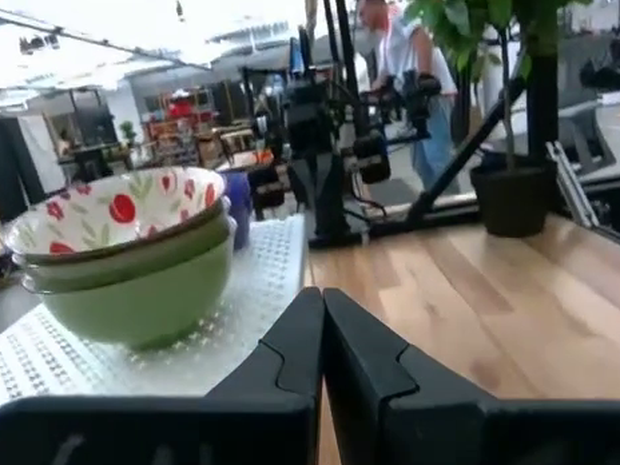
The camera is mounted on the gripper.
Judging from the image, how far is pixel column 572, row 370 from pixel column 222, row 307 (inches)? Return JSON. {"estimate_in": 10.2}
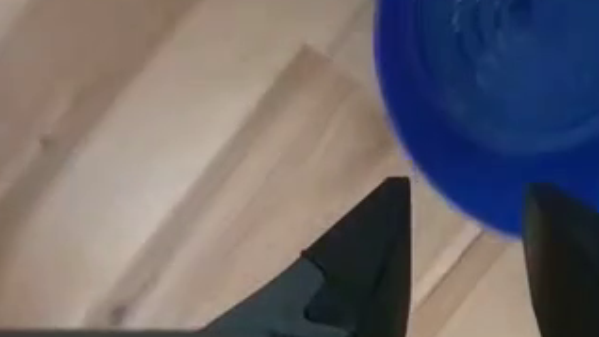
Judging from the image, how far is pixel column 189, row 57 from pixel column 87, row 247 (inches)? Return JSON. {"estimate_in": 2.7}
